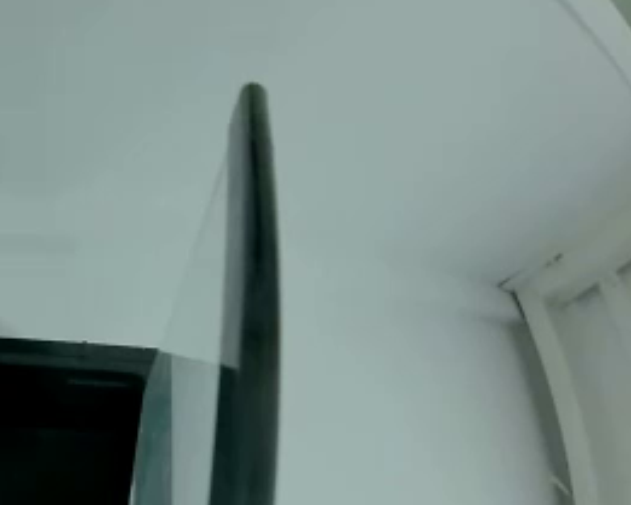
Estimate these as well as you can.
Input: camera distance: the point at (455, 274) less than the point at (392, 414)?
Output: no
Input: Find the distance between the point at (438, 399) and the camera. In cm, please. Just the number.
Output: 120.1
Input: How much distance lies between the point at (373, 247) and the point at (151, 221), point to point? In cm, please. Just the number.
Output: 72.9
